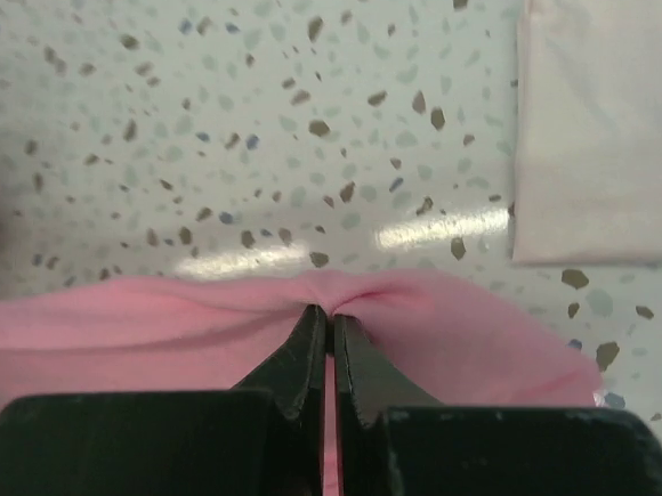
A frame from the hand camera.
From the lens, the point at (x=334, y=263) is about 0.425 meters away.
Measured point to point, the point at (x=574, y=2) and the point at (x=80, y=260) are 0.532 meters apart.
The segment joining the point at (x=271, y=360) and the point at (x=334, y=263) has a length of 0.330 meters.
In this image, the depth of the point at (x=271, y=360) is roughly 0.095 meters.
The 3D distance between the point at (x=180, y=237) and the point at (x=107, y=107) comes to 0.180 meters.
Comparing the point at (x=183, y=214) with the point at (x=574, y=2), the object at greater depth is the point at (x=183, y=214).
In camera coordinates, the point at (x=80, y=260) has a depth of 0.503 meters.
